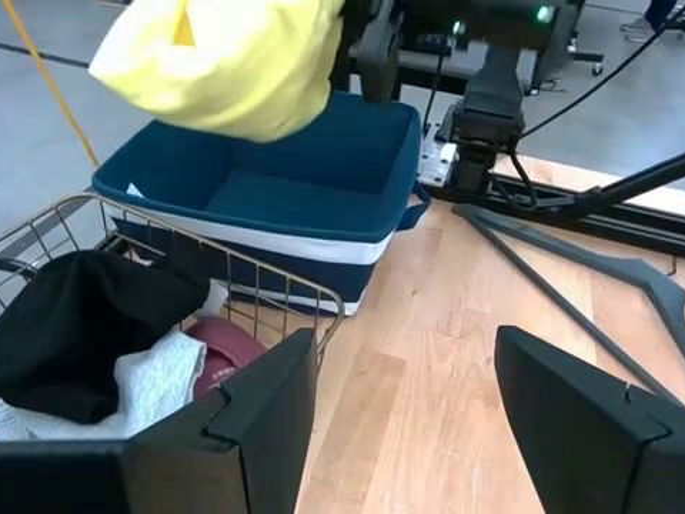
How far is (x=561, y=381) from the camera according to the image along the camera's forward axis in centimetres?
7.5

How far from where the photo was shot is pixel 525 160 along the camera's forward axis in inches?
29.45

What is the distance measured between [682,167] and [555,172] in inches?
8.34

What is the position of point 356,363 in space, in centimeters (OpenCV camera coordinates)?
(1.4, 10.4, 45.2)

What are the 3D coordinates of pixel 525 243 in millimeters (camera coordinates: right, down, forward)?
(241, -18, 597)

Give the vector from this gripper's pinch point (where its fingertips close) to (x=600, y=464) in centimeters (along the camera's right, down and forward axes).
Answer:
(2.3, 1.0, -4.3)

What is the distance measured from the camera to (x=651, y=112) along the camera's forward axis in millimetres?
3019

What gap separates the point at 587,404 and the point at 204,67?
310 millimetres

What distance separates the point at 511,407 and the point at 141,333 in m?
0.311

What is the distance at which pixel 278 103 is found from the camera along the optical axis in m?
0.352

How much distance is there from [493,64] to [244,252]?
0.379 m

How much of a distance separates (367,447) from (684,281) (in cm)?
45.9

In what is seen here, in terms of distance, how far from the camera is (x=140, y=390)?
0.316 meters

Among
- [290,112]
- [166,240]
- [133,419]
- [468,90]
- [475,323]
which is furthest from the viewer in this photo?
[468,90]

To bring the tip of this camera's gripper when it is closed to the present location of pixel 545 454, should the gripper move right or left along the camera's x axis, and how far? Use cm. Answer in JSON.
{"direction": "right", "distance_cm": 2.2}

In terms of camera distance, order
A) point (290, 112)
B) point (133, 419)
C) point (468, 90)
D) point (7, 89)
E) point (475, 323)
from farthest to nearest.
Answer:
point (7, 89) > point (468, 90) > point (475, 323) > point (290, 112) > point (133, 419)

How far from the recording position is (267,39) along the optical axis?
12.44 inches

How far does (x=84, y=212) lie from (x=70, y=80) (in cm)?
318.5

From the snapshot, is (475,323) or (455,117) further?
(455,117)

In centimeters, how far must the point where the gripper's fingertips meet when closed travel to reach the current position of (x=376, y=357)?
36.0

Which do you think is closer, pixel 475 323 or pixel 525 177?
pixel 475 323

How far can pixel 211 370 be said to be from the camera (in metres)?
0.355

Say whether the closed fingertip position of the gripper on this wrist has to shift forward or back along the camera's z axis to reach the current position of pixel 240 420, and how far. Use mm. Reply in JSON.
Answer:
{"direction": "back", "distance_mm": 45}

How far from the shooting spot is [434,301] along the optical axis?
51.6 centimetres

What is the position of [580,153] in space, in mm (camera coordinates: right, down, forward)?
(1340, -583, 2544)

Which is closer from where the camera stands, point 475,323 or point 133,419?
point 133,419

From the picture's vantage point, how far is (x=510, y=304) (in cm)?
51.7
